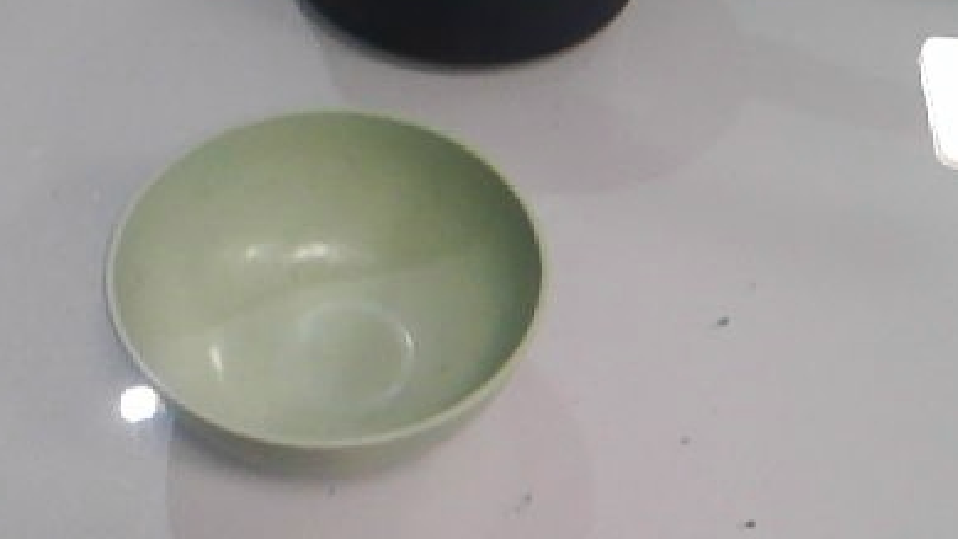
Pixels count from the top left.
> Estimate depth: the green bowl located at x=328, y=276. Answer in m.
Around 0.446 m.
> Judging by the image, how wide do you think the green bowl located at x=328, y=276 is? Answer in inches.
roughly 5.3 in
